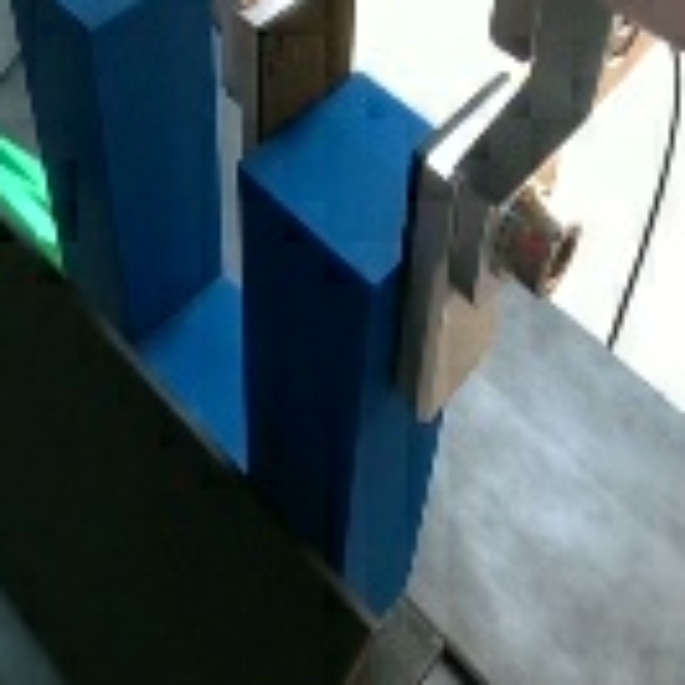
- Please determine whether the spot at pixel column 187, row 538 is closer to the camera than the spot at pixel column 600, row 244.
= Yes.
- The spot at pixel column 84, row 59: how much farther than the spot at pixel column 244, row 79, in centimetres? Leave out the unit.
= 2.1
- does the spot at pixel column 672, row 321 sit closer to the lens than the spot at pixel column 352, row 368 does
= No.
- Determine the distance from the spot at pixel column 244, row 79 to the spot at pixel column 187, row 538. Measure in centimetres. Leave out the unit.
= 6.5
